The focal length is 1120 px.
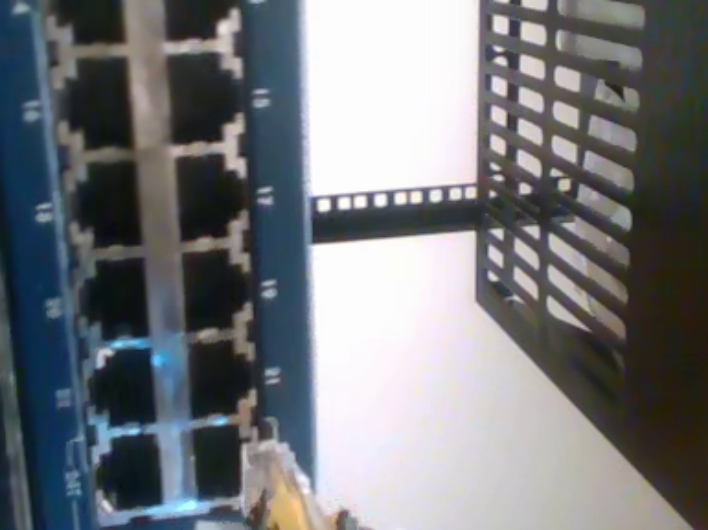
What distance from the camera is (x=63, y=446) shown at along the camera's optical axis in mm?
166

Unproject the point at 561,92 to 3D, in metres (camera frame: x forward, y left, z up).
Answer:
(0.486, -0.088, 0.073)

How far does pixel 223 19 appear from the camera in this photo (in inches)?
6.04

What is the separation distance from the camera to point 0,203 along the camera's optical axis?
6.03 inches

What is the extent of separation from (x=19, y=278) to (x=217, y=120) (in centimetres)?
3.6

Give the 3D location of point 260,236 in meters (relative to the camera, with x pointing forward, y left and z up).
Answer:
(0.164, 0.014, 0.004)

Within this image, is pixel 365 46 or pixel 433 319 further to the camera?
pixel 433 319

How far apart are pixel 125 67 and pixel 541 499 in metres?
3.628

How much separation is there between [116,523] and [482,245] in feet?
1.555

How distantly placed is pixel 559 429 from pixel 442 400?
413 mm

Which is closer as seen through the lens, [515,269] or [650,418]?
[650,418]

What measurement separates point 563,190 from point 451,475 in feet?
10.283

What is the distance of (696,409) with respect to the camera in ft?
1.259

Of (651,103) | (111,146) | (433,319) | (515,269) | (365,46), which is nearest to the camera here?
(111,146)

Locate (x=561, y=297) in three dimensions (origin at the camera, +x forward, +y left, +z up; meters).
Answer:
(0.508, -0.093, -0.015)

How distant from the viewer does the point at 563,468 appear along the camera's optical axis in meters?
3.618

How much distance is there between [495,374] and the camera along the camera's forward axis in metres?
3.454

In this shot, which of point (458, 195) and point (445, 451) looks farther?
point (445, 451)

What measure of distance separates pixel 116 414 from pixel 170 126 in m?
0.045

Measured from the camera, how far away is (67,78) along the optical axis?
0.151m

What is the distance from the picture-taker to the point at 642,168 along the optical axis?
1.349 ft

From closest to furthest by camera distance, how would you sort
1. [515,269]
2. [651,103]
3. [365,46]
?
[651,103]
[515,269]
[365,46]

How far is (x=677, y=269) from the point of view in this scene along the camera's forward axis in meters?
0.388
